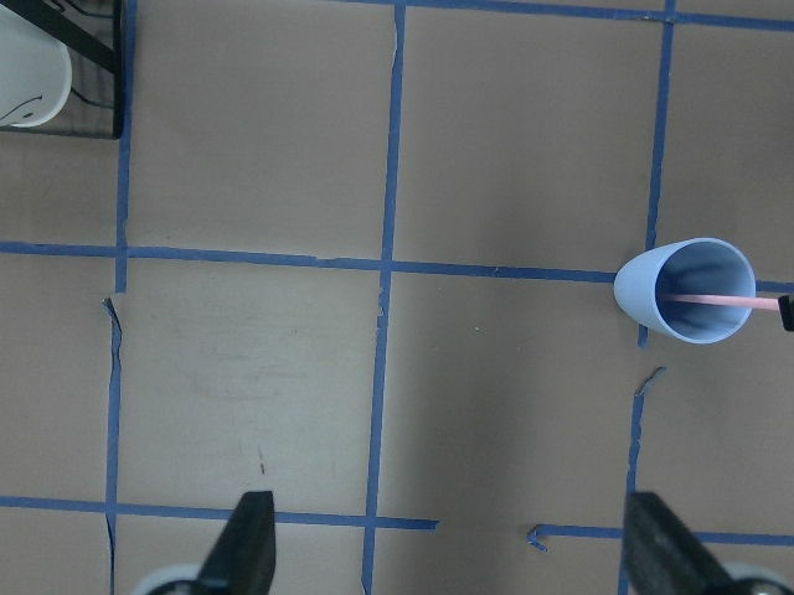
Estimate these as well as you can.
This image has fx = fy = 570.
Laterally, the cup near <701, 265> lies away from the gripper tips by 9.3 inches right.
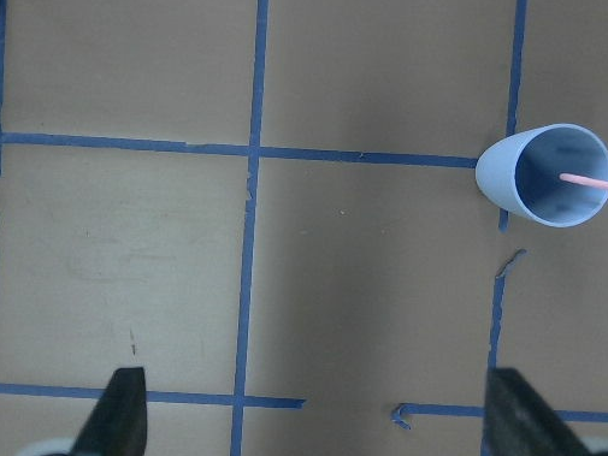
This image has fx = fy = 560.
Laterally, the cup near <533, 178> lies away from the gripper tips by 9.3 inches right.
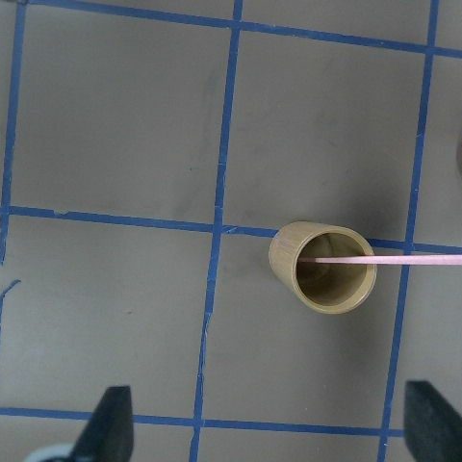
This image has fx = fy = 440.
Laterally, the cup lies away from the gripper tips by 3.7 inches right.
